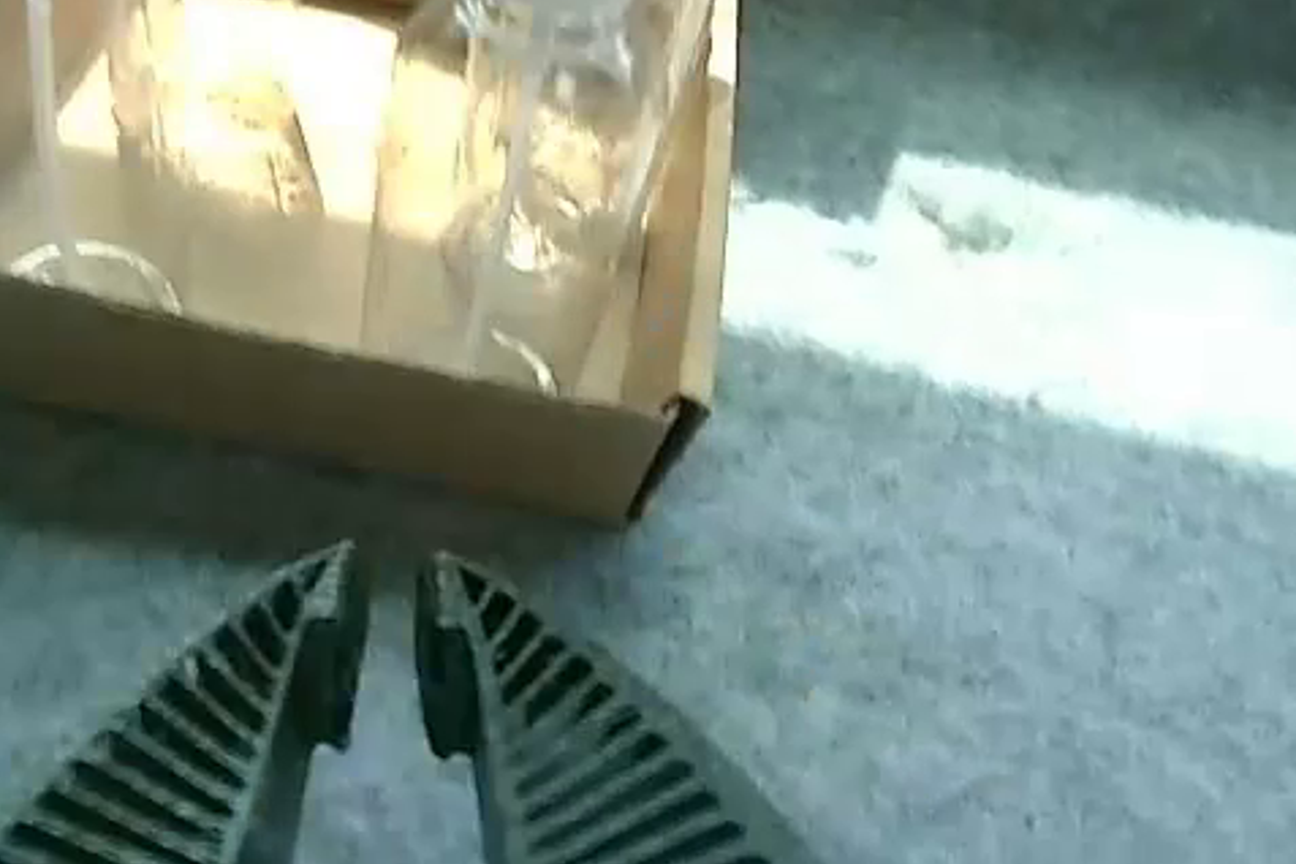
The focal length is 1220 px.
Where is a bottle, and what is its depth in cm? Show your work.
Pixel: (520, 112)
Edges: (420, 7), (661, 49)
Apparent size = sqrt((661 - 420)^2 + (49 - 7)^2) = 245 px
Physical size ≈ 3.6 cm
Depth = focal length * physical size / apparent size = 1220 * 3.6 / 245 = 17.9 cm
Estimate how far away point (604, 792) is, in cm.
9.3
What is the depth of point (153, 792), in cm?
8.5
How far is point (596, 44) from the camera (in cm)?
16.6
